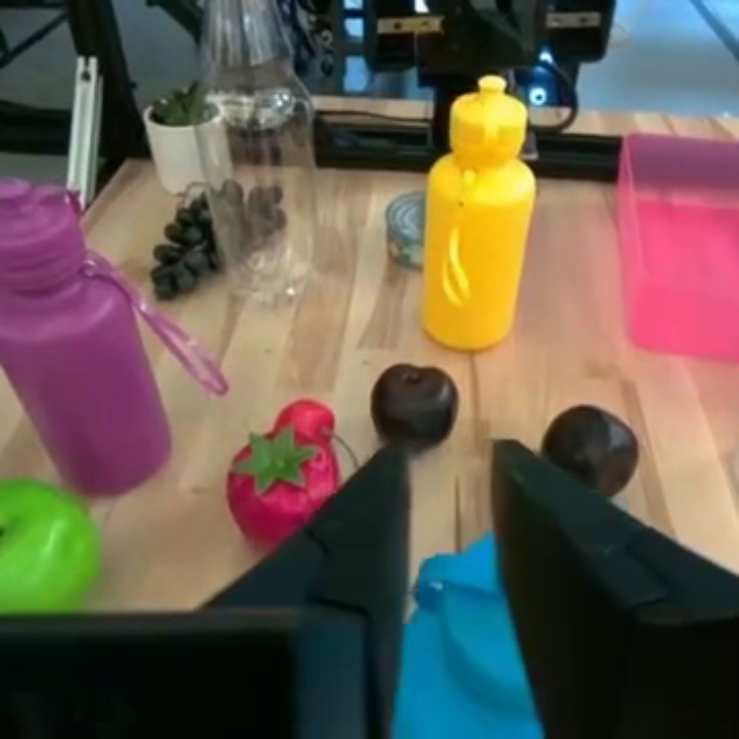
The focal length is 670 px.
the green apple left-right offset (meters; positive means left): +0.20
gripper-frame vertical shift to the green apple (meters; use signs: + is up): -0.13
distance from fingertips to the red strawberry (meters): 0.26
